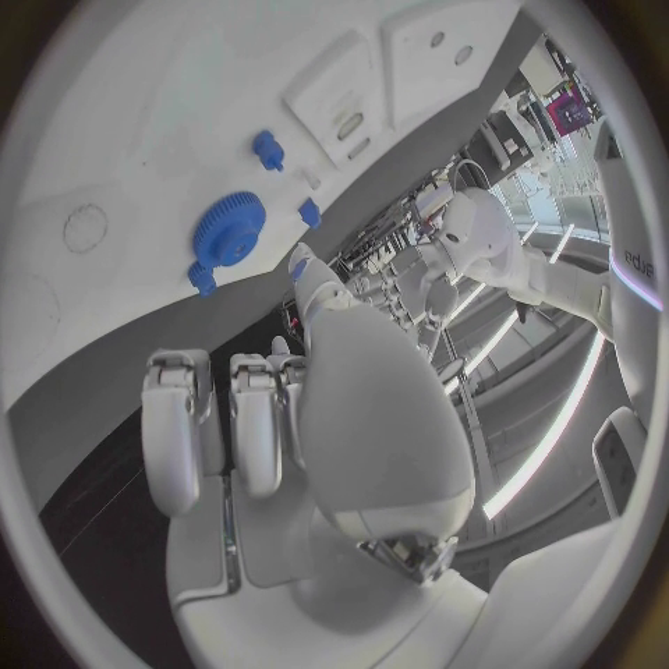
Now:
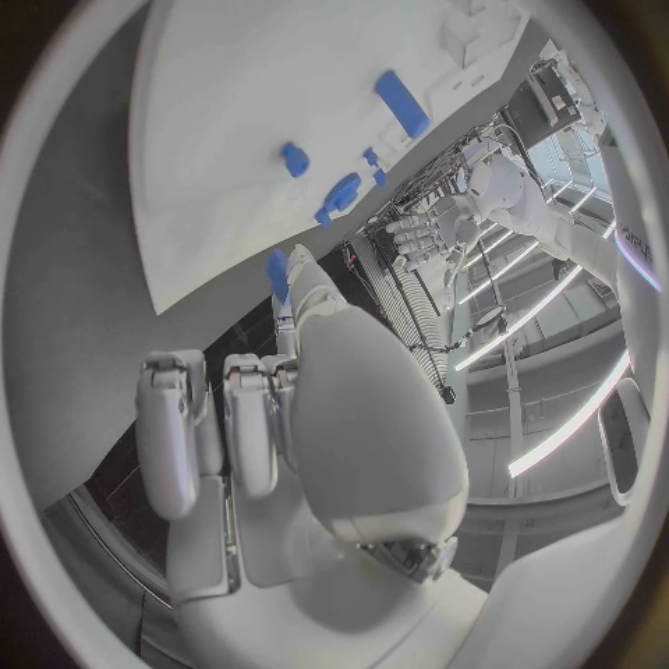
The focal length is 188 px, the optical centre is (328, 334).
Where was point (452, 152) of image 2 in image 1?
[406, 200]
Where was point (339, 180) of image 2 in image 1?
[213, 207]
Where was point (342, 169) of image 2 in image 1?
[206, 179]
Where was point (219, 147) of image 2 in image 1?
out of view
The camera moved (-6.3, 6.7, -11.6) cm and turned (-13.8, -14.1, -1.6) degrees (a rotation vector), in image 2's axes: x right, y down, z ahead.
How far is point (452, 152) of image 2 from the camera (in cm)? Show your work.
Match in image 1: (406, 200)
Lens distortion: too large to triangulate
Depth ≈ 49.2 cm
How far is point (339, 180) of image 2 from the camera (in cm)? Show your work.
Match in image 1: (213, 207)
Lens distortion: too large to triangulate
Depth ≈ 21.3 cm
